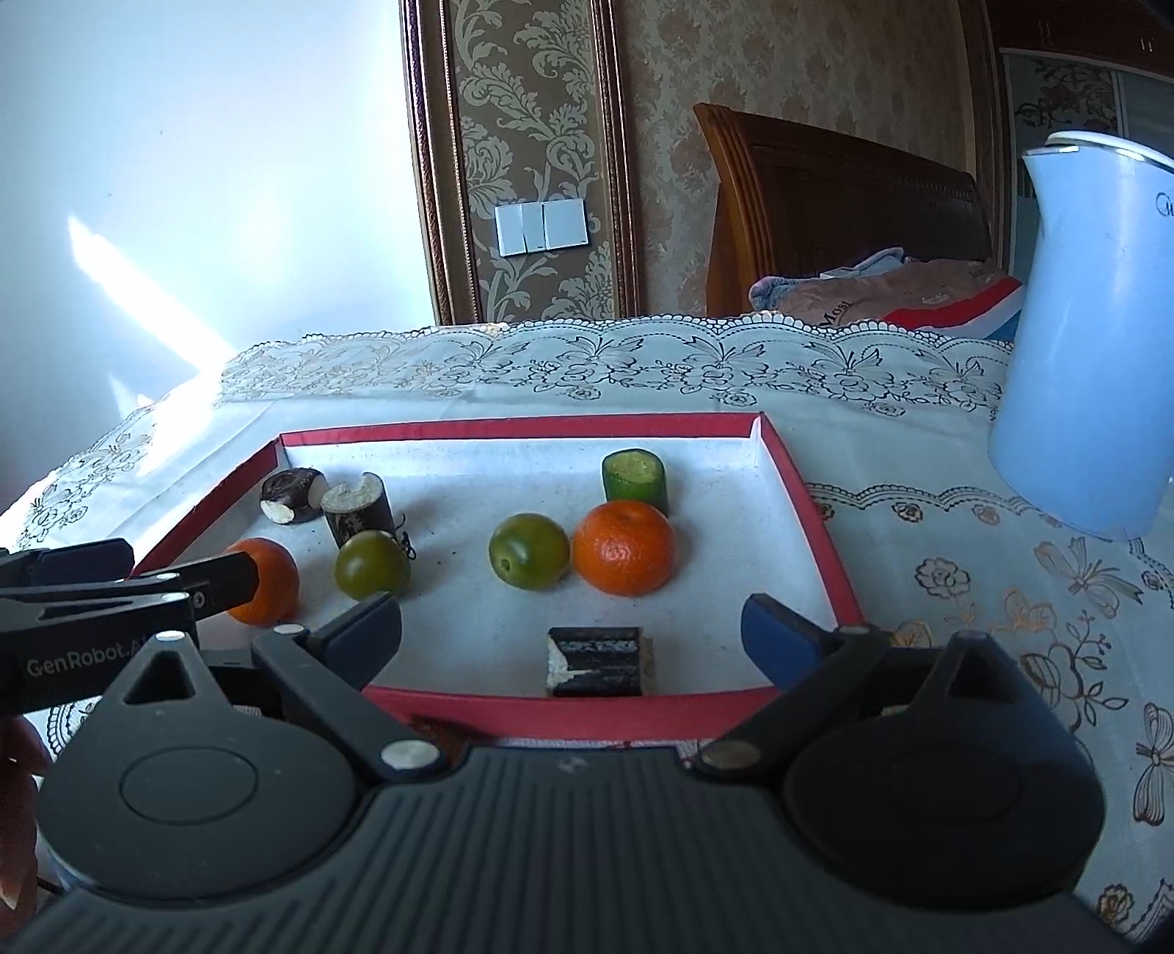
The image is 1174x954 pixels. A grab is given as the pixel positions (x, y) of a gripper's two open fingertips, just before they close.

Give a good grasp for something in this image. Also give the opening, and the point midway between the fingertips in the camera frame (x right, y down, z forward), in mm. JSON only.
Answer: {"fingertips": [[486, 565], [687, 570]], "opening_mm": 88, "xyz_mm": [7, 45, 233]}

